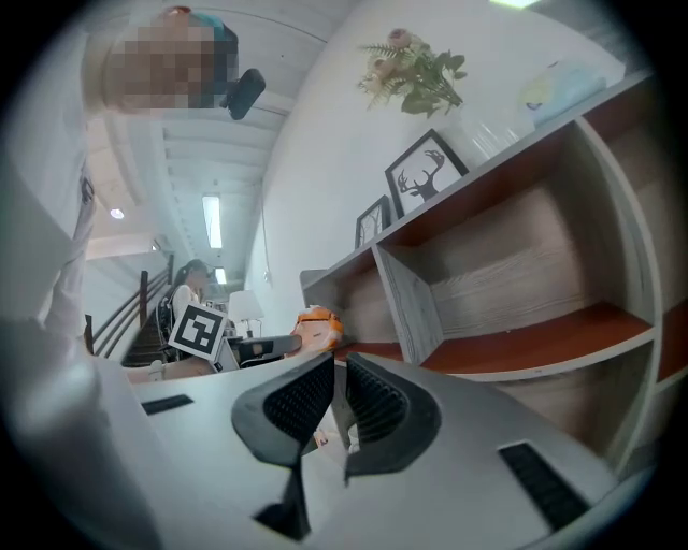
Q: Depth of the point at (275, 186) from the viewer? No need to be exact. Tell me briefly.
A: The point at (275, 186) sits 48 inches from the camera.
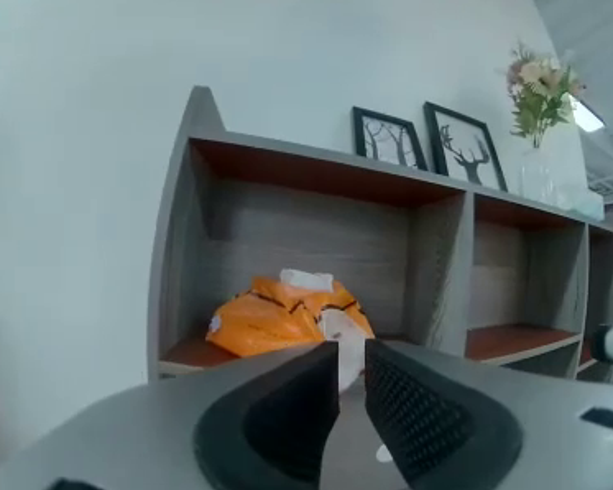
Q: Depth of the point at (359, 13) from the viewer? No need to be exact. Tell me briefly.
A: The point at (359, 13) sits 15 inches from the camera.
